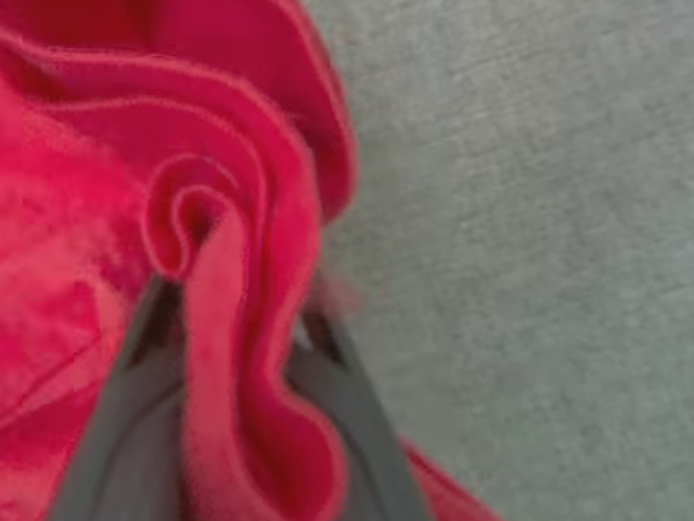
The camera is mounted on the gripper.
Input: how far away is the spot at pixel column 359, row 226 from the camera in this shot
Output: 0.14m
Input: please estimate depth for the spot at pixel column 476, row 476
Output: 0.14m
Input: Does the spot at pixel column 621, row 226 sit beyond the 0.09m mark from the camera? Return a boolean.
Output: True
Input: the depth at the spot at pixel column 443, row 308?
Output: 0.14m
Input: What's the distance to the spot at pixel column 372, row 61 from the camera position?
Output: 0.14m
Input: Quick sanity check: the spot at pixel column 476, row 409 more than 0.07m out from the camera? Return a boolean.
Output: True
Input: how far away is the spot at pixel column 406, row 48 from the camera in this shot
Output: 0.14m
